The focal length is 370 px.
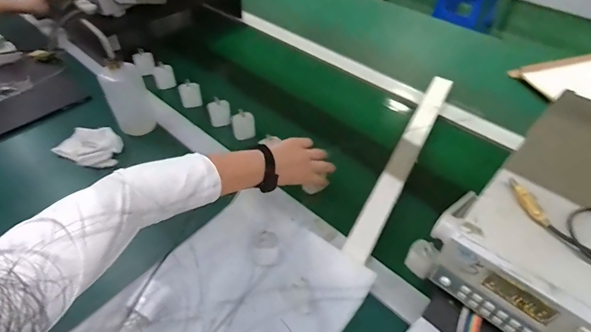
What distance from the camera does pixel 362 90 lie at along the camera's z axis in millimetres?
1272

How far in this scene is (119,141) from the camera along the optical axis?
29.29 inches

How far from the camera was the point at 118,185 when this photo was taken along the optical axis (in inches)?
16.14

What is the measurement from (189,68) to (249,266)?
0.774 metres

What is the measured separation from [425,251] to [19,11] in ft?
4.055

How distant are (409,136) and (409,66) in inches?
24.30

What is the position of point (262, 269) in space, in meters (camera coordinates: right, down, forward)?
(-0.050, 0.158, 0.563)

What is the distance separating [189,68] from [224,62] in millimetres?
107

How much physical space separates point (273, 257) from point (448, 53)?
101.0 centimetres

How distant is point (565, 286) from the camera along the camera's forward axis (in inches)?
12.89

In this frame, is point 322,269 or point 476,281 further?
point 322,269

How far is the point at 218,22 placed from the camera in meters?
1.110

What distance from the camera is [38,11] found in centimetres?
107.2

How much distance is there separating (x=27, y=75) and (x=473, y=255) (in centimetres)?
102.3

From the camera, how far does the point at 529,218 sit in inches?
14.98

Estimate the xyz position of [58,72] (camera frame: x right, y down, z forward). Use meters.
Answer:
(-0.570, -0.226, 0.893)

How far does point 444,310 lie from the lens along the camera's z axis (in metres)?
0.481

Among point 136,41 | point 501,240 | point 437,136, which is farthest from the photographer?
point 136,41

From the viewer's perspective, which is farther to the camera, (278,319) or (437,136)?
(437,136)

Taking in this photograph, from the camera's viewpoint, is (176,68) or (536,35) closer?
(176,68)

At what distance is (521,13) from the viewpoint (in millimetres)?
2254

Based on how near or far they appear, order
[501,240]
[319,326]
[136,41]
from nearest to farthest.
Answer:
1. [501,240]
2. [319,326]
3. [136,41]

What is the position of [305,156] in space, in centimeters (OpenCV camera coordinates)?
(1.6, -1.5, 60.4)
